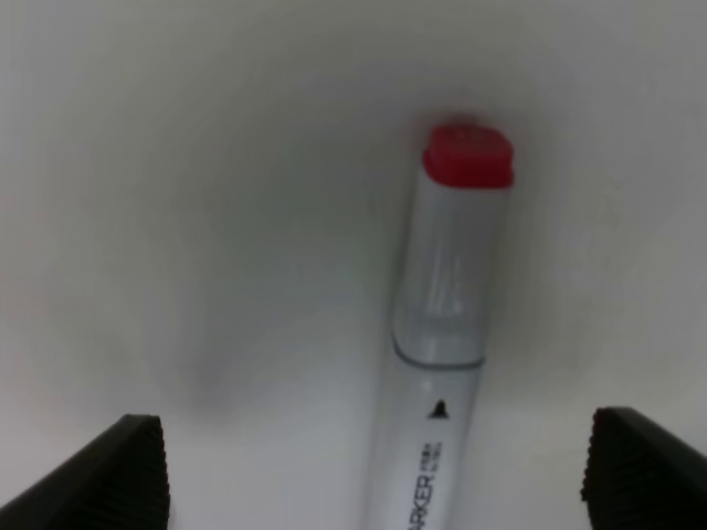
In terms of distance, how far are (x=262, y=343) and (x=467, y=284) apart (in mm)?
38

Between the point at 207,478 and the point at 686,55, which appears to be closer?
the point at 686,55

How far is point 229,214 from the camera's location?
0.11 meters

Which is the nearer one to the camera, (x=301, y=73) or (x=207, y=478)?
(x=301, y=73)

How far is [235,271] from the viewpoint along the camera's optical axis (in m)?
0.11

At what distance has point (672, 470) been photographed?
90 millimetres

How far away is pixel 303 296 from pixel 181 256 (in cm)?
2.1

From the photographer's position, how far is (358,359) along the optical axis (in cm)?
12.2

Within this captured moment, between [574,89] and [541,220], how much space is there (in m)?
0.02

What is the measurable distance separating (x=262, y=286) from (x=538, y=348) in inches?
2.04

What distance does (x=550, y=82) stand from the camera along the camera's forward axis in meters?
0.10

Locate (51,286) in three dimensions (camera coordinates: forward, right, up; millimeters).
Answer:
(111, -49, -4)

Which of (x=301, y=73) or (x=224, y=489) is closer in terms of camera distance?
(x=301, y=73)

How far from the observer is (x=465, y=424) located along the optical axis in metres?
0.12

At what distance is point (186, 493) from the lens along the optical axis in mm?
134

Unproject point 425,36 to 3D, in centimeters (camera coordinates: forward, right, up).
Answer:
(9.7, 1.1, 3.2)

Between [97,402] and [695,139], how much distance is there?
11.1cm

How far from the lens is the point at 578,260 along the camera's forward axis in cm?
11.6

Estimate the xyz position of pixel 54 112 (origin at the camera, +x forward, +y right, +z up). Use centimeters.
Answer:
(9.8, -4.3, 2.2)

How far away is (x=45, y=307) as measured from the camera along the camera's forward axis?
113 mm

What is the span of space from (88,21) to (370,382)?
75mm
